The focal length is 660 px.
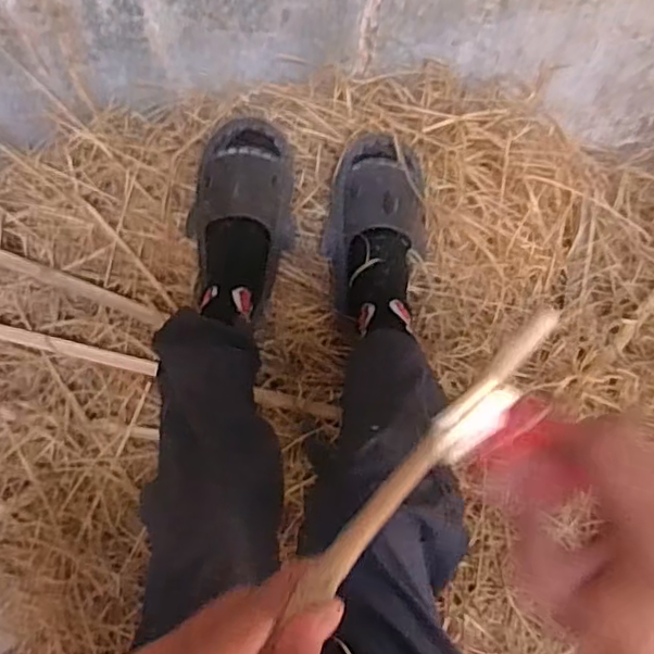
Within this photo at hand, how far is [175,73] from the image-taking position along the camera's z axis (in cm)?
87.7

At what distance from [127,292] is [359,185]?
1.159 ft

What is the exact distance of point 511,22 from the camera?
893 millimetres

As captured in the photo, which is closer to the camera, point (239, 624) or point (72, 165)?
point (239, 624)

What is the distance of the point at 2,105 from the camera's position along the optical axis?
33.94 inches

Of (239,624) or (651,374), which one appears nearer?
(239,624)

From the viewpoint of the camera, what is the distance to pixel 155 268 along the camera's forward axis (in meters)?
0.949

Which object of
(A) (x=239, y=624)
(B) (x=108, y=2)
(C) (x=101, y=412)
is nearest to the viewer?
(A) (x=239, y=624)

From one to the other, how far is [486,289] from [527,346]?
0.739 metres

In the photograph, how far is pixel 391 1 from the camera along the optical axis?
0.835 metres

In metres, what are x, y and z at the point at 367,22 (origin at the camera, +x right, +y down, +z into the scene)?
(0.051, -0.380, 0.857)

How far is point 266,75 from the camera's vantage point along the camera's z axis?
90.2 cm

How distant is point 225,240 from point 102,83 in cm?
25.5

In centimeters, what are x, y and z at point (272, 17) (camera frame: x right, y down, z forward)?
(-6.7, -37.4, 83.1)

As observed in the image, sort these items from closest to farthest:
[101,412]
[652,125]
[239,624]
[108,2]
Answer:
[239,624] → [108,2] → [101,412] → [652,125]

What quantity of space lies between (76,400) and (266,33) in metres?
0.534

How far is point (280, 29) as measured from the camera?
0.848 m

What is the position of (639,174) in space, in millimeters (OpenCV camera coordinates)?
(521, -252, 1125)

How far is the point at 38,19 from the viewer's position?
0.780 meters

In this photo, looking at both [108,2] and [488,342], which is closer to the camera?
[108,2]

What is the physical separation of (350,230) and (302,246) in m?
0.079

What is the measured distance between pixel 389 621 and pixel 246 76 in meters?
0.707

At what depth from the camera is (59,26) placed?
79.1 centimetres
